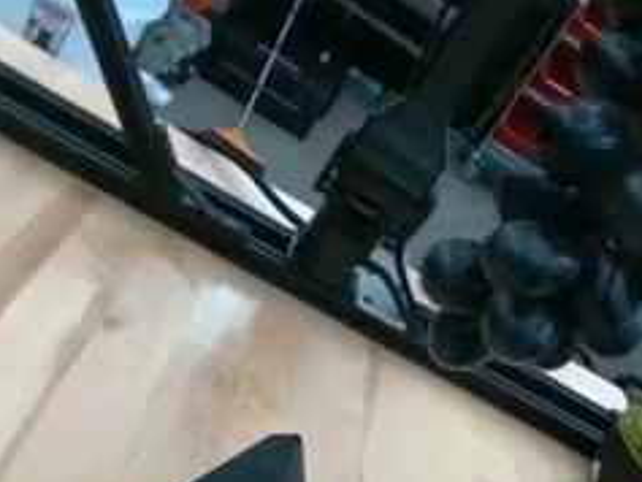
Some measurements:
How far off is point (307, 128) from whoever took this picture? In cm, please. 355.3 cm
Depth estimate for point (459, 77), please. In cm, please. 62.5 cm
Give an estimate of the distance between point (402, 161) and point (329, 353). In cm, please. 15.3 cm
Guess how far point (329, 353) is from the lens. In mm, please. 654 mm
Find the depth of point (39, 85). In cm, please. 71.6 cm
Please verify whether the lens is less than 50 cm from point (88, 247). no
